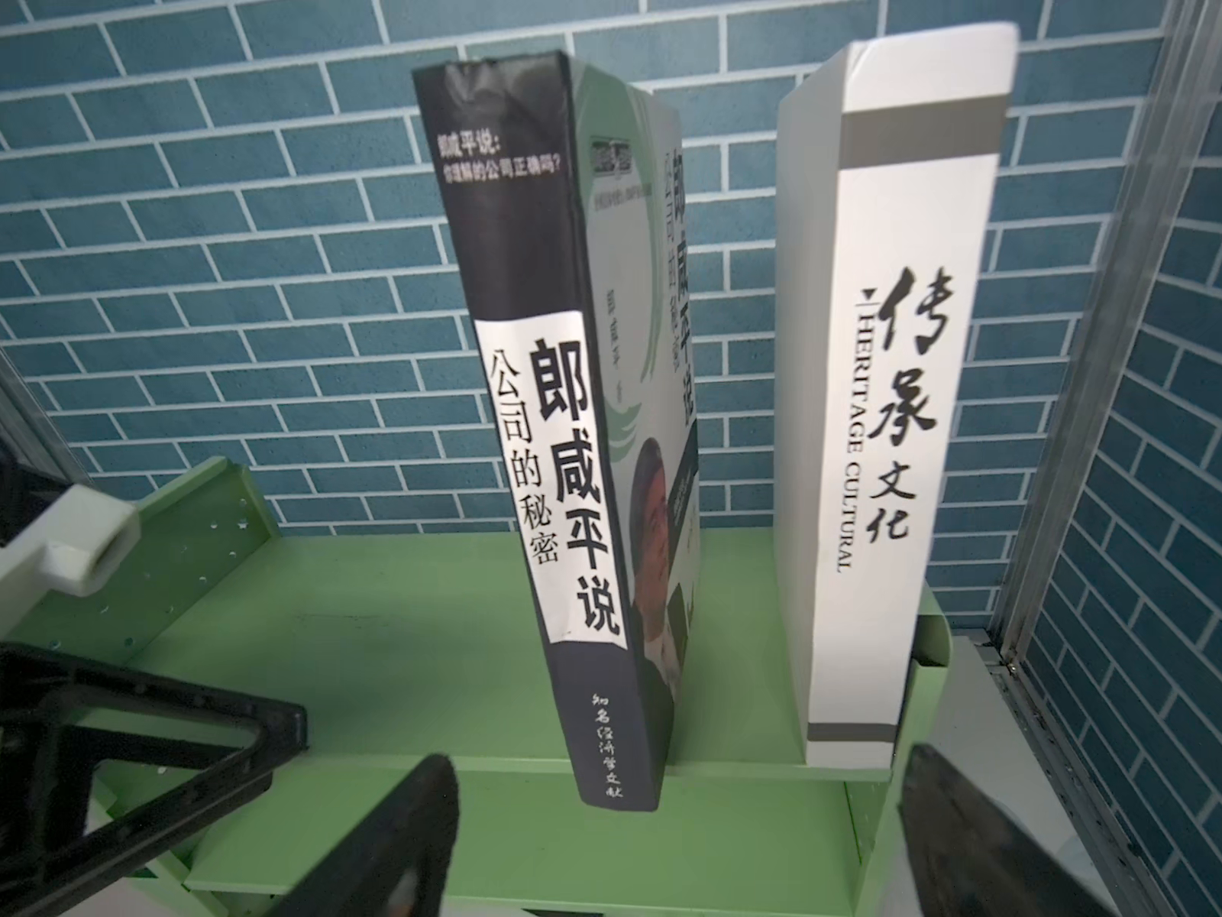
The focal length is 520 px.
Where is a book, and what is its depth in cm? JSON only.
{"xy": [558, 147], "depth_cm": 12.2}
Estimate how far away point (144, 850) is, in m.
0.14
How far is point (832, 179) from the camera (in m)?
0.15
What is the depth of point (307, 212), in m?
0.51
